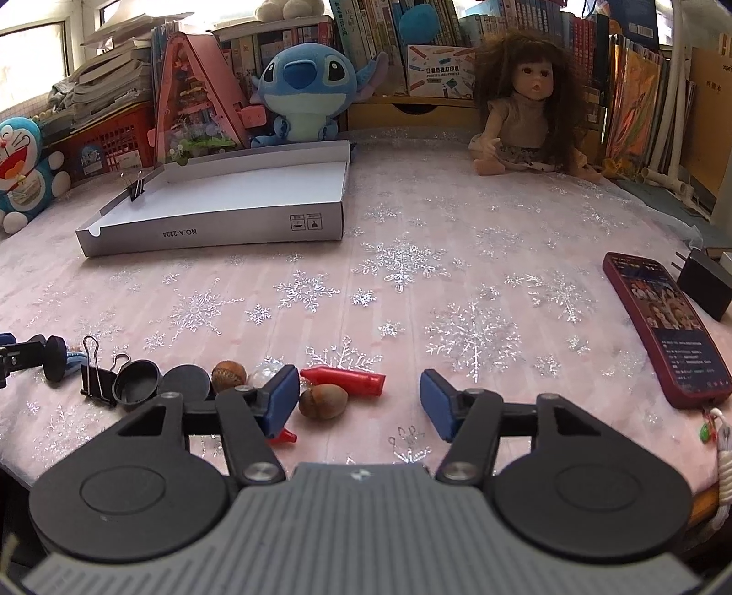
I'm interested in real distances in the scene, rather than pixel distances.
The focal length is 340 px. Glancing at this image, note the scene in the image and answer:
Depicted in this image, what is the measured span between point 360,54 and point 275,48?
0.16 m

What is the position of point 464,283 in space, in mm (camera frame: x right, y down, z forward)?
(75, -6, 243)

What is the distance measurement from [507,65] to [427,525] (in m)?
0.53

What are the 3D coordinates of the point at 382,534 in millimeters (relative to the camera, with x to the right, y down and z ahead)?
(3, 36, 41)

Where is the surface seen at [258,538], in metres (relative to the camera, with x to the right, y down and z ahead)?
(-0.015, 0.037, 0.039)

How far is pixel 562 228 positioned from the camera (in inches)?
12.16

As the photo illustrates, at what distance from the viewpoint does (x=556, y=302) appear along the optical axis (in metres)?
0.22

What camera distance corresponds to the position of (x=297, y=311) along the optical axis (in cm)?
22.5

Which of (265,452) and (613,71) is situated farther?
(613,71)

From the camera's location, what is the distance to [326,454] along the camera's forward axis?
0.480ft

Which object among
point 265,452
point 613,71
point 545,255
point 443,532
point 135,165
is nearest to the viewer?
point 443,532

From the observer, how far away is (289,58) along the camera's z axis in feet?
1.30

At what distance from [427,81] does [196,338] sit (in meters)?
0.54

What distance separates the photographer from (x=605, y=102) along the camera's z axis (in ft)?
1.48

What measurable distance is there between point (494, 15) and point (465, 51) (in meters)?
0.11

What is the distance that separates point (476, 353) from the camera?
0.19 metres

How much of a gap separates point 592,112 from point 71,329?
81.3 centimetres

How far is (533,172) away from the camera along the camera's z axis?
0.44m

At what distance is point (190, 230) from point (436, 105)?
457mm

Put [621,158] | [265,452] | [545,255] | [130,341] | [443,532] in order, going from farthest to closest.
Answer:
[621,158]
[545,255]
[130,341]
[265,452]
[443,532]

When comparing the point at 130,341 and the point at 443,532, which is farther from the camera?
the point at 130,341

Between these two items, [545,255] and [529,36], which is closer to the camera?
[545,255]

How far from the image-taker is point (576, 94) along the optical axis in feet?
1.22
